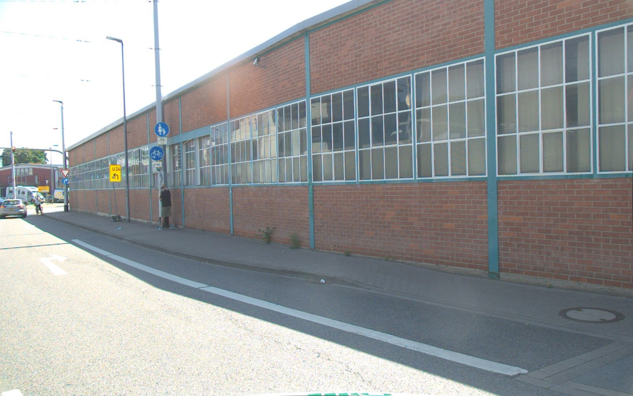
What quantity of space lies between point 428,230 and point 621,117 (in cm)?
379

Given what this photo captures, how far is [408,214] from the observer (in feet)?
34.5

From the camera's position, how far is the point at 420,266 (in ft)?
33.5

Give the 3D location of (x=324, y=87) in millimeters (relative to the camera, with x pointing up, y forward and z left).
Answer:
(2387, 12431, -57)

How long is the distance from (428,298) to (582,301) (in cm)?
209

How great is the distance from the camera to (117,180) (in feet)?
97.1

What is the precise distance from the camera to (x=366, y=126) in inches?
484

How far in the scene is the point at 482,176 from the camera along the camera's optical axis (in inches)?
362

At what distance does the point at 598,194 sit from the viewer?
25.3 ft

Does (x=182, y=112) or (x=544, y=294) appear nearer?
(x=544, y=294)

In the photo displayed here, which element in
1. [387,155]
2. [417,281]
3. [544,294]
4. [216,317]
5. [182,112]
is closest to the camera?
[216,317]

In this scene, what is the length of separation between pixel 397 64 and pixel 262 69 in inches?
217

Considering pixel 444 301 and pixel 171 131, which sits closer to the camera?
pixel 444 301

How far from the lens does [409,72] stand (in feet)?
34.1

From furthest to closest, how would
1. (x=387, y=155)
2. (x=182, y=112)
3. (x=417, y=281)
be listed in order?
1. (x=182, y=112)
2. (x=387, y=155)
3. (x=417, y=281)

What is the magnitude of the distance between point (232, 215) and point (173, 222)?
18.7 feet

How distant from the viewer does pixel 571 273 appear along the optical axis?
8.00 meters

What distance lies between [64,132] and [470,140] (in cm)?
4834

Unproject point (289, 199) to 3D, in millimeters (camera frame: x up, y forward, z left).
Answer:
(-116, 13947, 853)

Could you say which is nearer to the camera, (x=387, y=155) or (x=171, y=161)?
(x=387, y=155)

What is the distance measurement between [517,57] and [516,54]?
79 millimetres

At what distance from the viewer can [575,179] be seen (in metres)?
7.95

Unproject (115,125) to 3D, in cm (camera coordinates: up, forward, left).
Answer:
(388, 3123, 1212)
